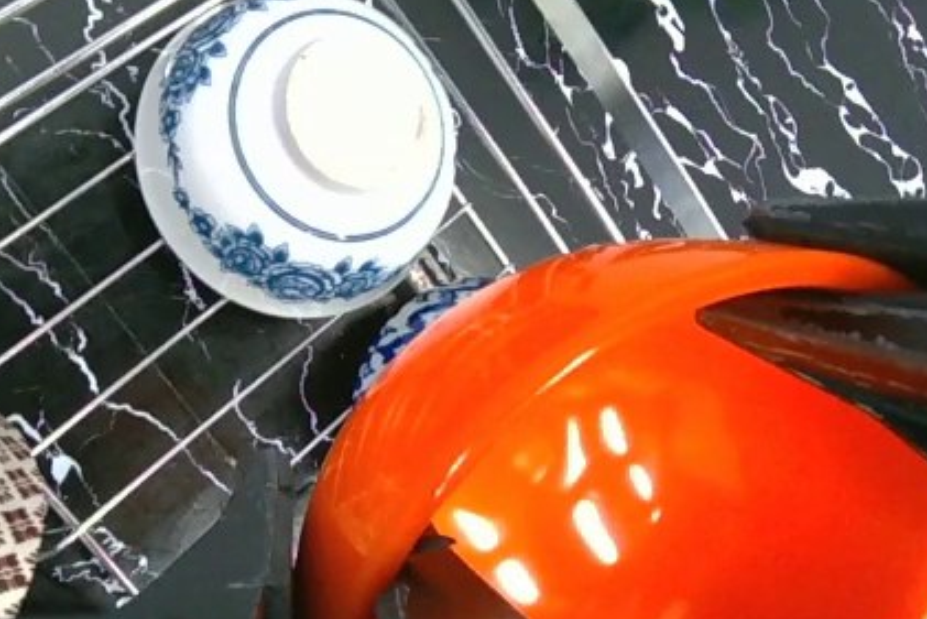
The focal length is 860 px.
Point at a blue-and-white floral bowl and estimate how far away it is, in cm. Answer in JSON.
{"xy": [296, 126], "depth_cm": 25.8}
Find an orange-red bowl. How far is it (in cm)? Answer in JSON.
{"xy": [648, 485], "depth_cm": 16.6}
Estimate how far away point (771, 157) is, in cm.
44.4
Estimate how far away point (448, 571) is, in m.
0.094
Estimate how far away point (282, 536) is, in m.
0.108
